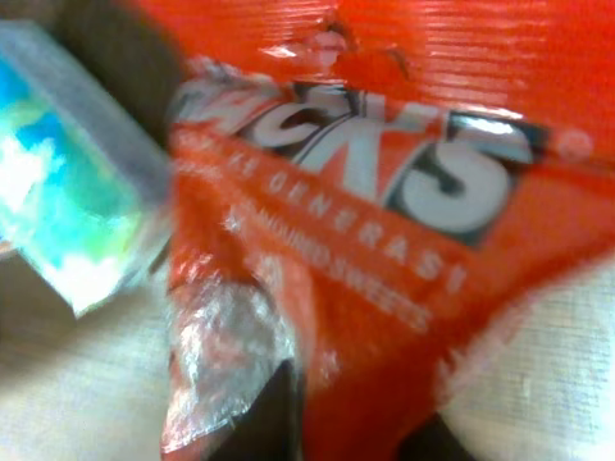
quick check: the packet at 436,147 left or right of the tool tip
Right.
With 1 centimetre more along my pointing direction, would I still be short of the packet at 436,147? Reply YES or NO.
YES.
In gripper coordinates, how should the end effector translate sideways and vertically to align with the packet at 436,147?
Right 0.9 inches, up 1.9 inches.
